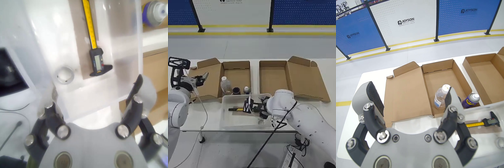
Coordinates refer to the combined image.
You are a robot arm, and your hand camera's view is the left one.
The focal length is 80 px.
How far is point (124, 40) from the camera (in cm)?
20.5
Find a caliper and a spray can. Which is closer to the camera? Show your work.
Caliper: pixel (94, 48), depth ≈ 20.1 cm
Spray can: pixel (155, 13), depth ≈ 11.7 cm
Compare the depths: 11.7 < 20.1
Closer to the camera: spray can
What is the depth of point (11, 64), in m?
0.537
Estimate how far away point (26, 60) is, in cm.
17.7
